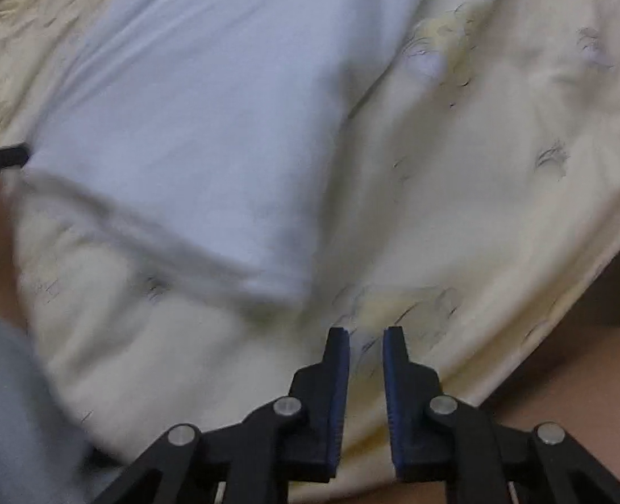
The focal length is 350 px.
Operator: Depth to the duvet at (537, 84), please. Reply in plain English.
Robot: Relative to the camera, the duvet at (537, 84) sits at a depth of 5.6 inches.
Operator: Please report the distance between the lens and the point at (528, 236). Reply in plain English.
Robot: The z-distance from the camera to the point at (528, 236) is 5.1 inches.
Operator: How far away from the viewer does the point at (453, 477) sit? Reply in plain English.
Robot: In camera coordinates, the point at (453, 477) has a depth of 2.3 inches.
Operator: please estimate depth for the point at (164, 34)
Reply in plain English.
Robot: The z-distance from the camera to the point at (164, 34) is 7.3 inches.
